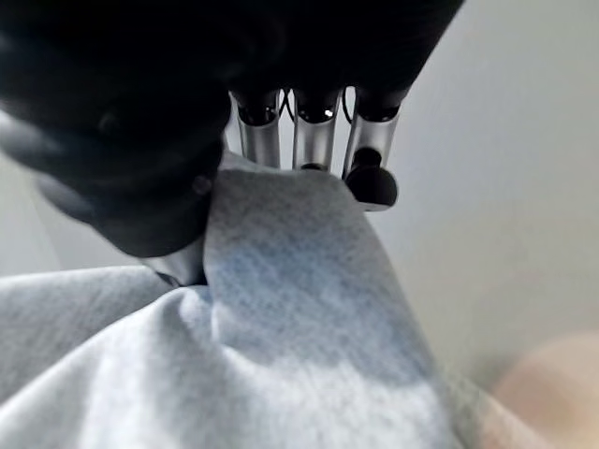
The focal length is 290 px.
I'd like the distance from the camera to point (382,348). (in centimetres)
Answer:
About 7.1 cm
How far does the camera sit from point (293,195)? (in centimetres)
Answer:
About 9.3 cm
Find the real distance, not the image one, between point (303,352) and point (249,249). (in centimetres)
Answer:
About 3.2 cm
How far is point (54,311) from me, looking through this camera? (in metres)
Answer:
About 0.104 m
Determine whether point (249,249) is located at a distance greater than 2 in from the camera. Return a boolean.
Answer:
True
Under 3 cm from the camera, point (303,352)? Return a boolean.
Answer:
False
